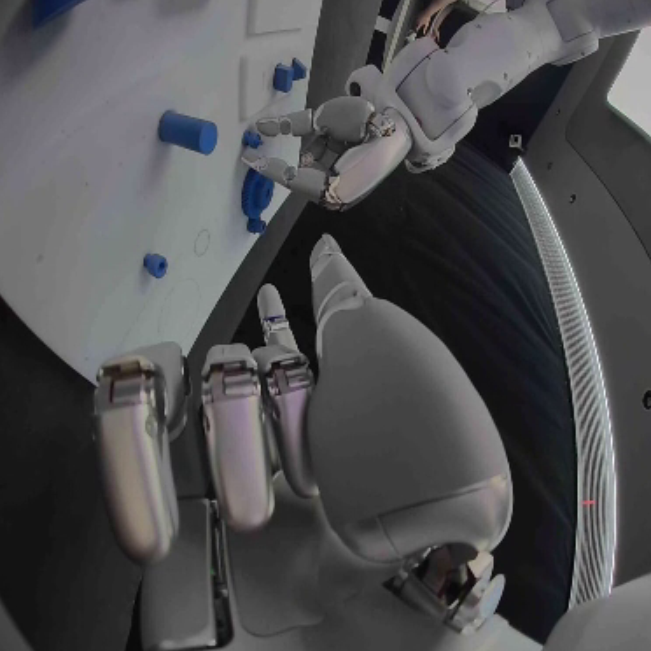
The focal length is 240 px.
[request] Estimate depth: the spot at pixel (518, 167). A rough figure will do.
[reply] 83 inches from the camera.
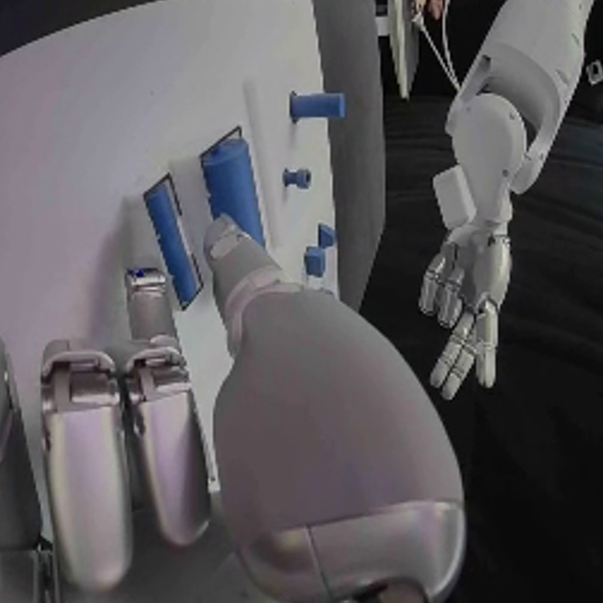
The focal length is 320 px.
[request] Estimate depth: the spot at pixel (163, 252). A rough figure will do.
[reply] 6 inches from the camera.
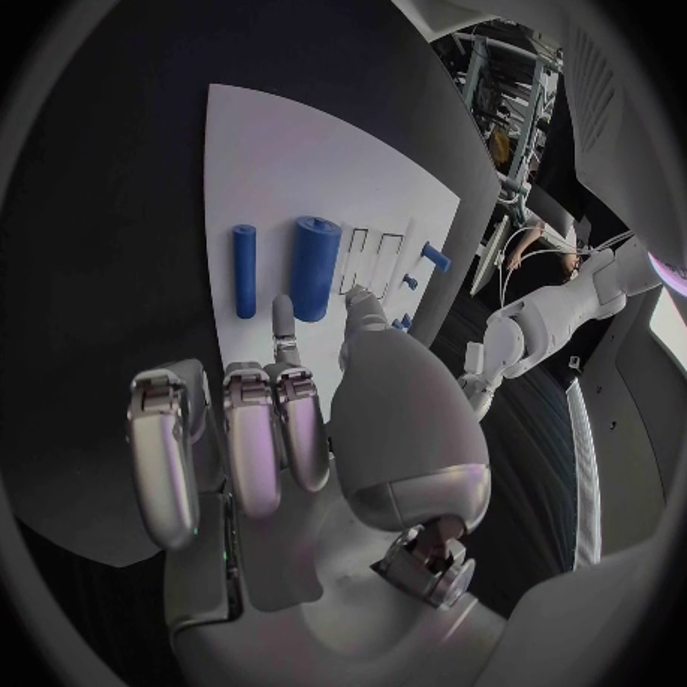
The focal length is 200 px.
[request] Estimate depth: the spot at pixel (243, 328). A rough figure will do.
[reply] 6 inches from the camera.
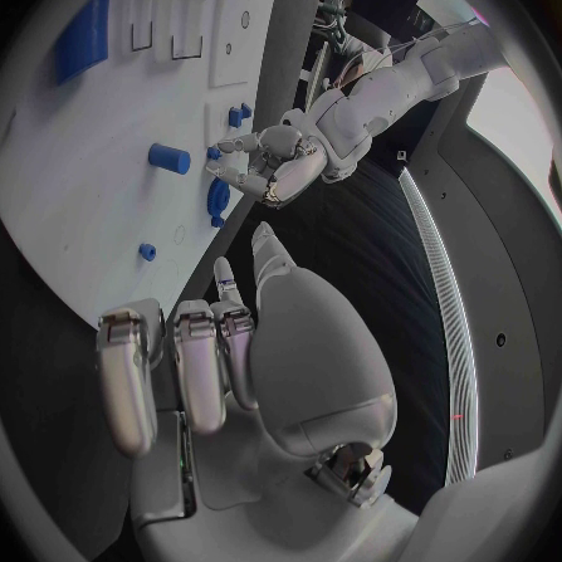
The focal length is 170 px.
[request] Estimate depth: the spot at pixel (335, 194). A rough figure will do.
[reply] 54 inches from the camera.
